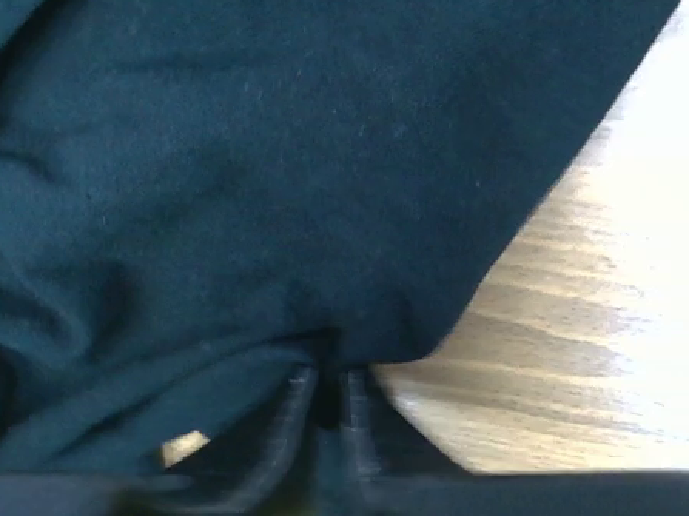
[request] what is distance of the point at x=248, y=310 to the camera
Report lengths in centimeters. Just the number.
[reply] 15.1
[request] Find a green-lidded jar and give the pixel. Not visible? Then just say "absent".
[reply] absent
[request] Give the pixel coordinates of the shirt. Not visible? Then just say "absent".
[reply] x=242, y=147
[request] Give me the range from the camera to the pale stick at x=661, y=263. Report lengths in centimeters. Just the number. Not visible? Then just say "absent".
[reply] absent
